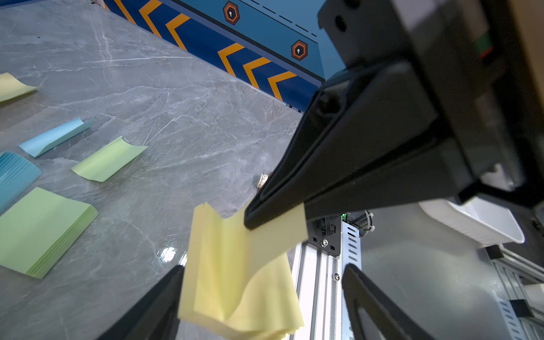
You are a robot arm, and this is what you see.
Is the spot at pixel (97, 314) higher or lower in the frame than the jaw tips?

The spot at pixel (97, 314) is lower in the frame.

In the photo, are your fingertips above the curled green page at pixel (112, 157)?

No.

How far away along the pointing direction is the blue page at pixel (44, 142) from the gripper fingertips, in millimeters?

The blue page at pixel (44, 142) is 191 millimeters ahead.

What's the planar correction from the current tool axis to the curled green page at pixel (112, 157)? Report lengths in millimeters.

The sideways and vertical offset from the gripper's axis to the curled green page at pixel (112, 157) is 238 millimeters to the left and 34 millimeters down.

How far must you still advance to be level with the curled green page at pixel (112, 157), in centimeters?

Looks like 20.8 centimeters.

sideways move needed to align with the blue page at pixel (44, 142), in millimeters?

From here, 311 millimeters to the left.

